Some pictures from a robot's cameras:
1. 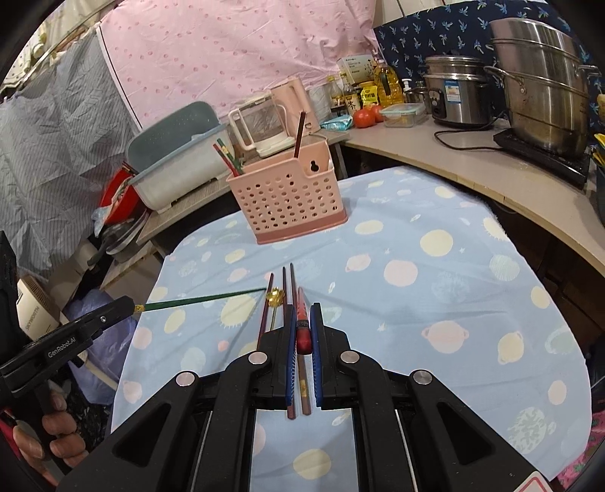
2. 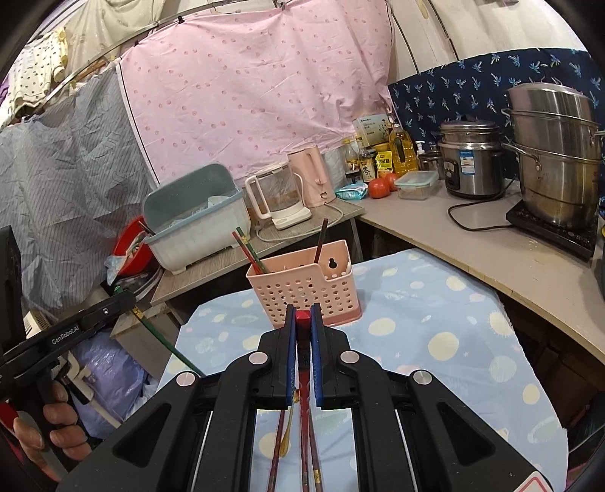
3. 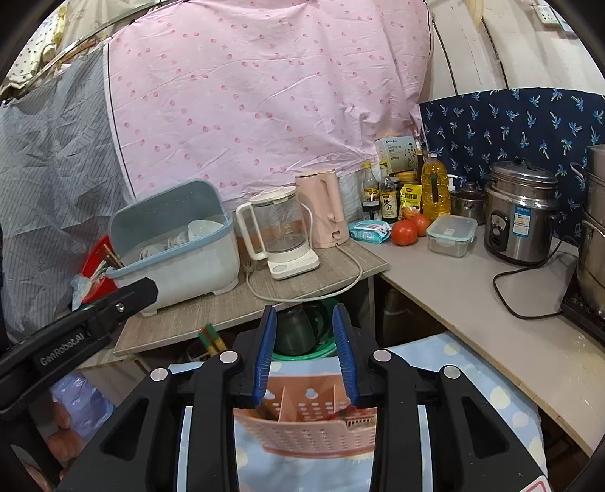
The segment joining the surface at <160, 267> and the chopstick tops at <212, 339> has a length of 14.7 inches.
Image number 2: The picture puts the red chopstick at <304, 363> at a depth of 4.4 inches.
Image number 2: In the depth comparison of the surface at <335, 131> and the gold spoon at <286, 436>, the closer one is the gold spoon at <286, 436>.
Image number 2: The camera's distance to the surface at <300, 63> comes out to 33.7 inches.
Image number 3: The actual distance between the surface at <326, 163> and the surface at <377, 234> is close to 13.4 inches.
